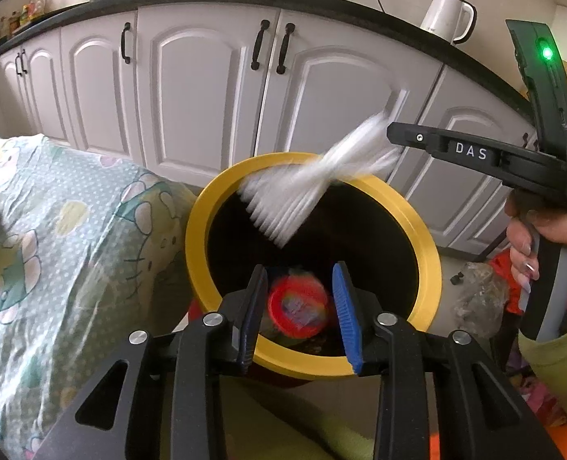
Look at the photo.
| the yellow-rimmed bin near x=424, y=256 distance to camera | 25.3 cm |
